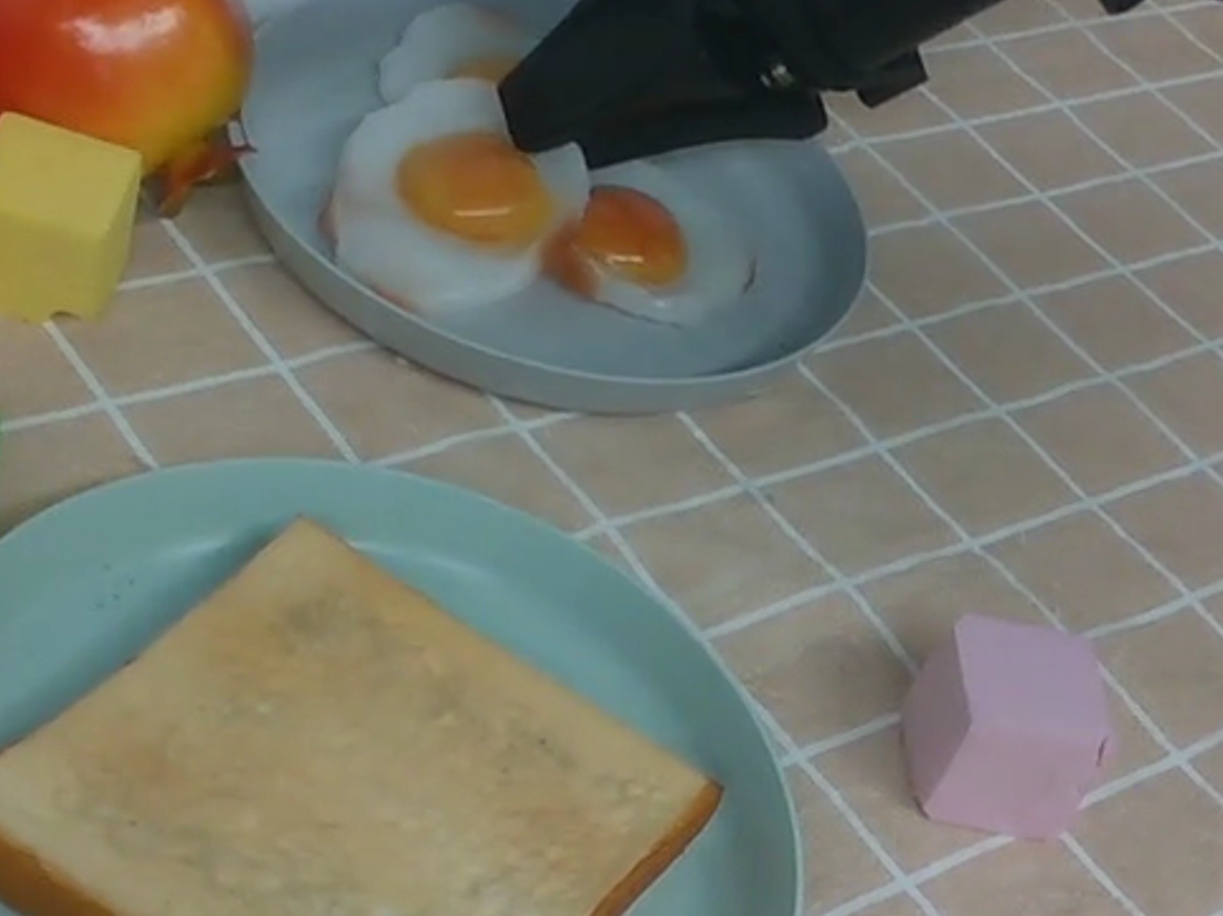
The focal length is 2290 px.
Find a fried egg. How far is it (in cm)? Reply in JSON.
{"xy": [450, 211], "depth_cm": 61.7}
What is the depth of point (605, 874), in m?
0.490
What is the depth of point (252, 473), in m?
0.548
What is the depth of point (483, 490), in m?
0.604
